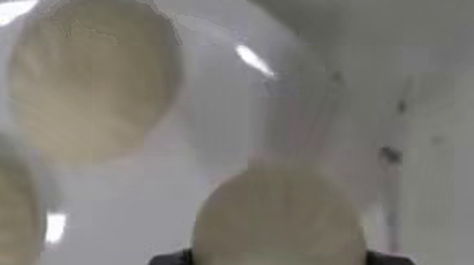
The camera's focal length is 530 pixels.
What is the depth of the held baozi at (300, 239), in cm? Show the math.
Real span ≈ 7.3 cm
Edge pixels: (193, 239), (364, 239)
Span in pixels = 364 − 193 = 171 px
Distance from the camera = focal length × real span / span in pixels = 530 × 7.3 / 171 = 22.6 cm
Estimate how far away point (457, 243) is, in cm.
35.1
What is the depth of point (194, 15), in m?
0.314
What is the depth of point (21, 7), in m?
0.289
